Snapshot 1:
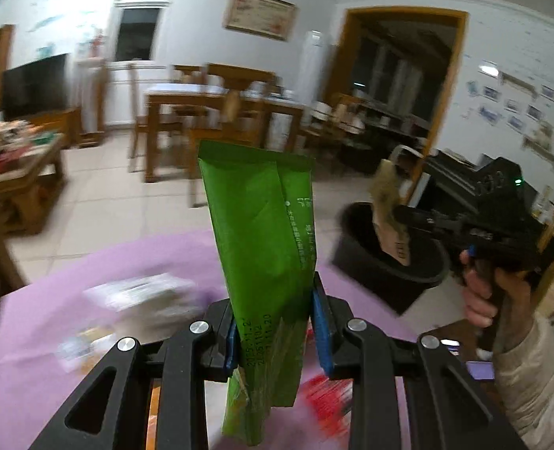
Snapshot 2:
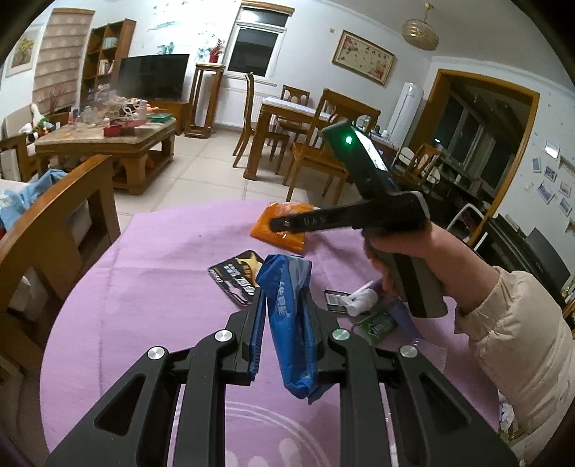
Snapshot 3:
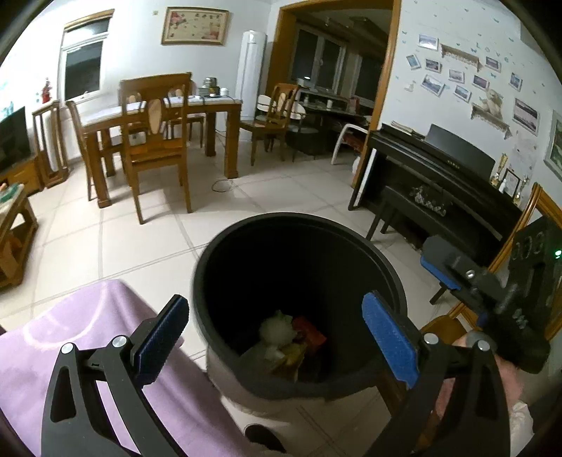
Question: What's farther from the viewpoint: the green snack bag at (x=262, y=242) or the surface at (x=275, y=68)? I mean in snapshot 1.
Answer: Of the green snack bag at (x=262, y=242) and the surface at (x=275, y=68), the more distant from the viewpoint is the surface at (x=275, y=68).

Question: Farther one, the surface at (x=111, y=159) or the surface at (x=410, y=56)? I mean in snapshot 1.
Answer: Of the surface at (x=111, y=159) and the surface at (x=410, y=56), the camera is farther from the surface at (x=410, y=56).

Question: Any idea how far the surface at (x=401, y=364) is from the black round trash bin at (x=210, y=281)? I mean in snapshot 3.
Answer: The actual distance between the surface at (x=401, y=364) and the black round trash bin at (x=210, y=281) is close to 0.24 metres.

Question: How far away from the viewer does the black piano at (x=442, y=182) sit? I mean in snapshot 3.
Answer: The black piano at (x=442, y=182) lies at roughly 1.09 metres from the camera.

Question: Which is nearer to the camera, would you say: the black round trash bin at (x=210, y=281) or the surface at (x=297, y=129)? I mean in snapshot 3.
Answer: Between the black round trash bin at (x=210, y=281) and the surface at (x=297, y=129), the lens is nearest to the black round trash bin at (x=210, y=281).

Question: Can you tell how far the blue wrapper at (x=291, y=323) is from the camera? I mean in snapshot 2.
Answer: The distance from the camera to the blue wrapper at (x=291, y=323) comes out to 0.09 metres.

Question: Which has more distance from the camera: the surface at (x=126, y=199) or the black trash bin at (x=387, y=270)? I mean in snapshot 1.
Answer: Checking the black trash bin at (x=387, y=270) against the surface at (x=126, y=199), the farther from the camera turns out to be the surface at (x=126, y=199).

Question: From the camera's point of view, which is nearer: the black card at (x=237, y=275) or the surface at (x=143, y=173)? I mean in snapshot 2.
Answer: Between the black card at (x=237, y=275) and the surface at (x=143, y=173), the one closer to the camera is the black card at (x=237, y=275).

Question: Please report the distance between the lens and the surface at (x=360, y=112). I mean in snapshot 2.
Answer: The camera is separated from the surface at (x=360, y=112) by 1.30 metres.

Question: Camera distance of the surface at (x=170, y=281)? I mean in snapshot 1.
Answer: The camera sees the surface at (x=170, y=281) at a depth of 0.26 metres.

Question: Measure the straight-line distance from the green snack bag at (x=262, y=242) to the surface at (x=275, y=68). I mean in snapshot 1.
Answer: The direct distance between the green snack bag at (x=262, y=242) and the surface at (x=275, y=68) works out to 3.90 metres.

